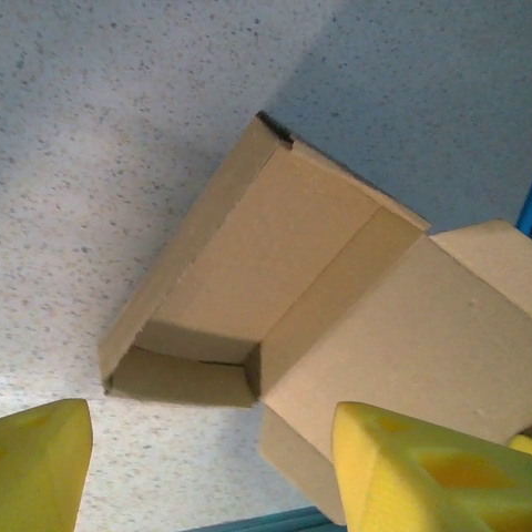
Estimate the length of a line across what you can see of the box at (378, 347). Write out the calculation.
Physical span ≈ 27.5 cm
Edge pixels: (177, 235), (523, 429)
Span in the image = sqrt((523 - 177)^2 + (429 - 235)^2) = 397 px
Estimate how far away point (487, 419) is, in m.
0.304
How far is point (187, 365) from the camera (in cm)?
35.0
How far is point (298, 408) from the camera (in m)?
0.363
